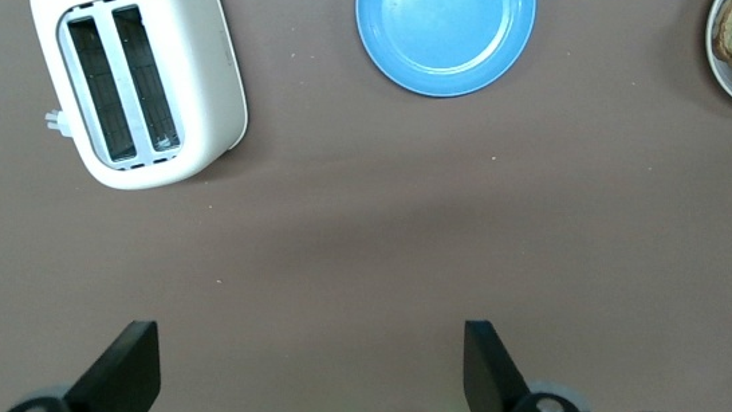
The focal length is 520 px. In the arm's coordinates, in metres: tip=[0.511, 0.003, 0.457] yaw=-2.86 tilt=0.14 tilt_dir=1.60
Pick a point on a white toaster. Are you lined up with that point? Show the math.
White toaster: pixel (134, 39)
Going straight down, the gripper lands at: (351, 101)
Error right in the picture ≈ -0.194 m
Error up in the picture ≈ 0.081 m
Picture right, in the arm's axes = (cos(yaw), sin(yaw)) = (cos(-2.86), sin(-2.86)) = (-0.961, -0.278)
Picture up, in the arm's axes = (-sin(yaw), cos(yaw)) = (0.278, -0.961)
Move = error right × picture right + error up × picture up = -0.194 × (-0.961, -0.278) + 0.081 × (0.278, -0.961) = (0.209, -0.024) m
New position = tip + move = (0.511, 0.003) + (0.209, -0.024) = (0.720, -0.021) m
Distance to move = √(0.209² + (-0.024)²) = 0.210 m
Lined up (within 0.02 m)? 0.210 ≥ 0.02, so no
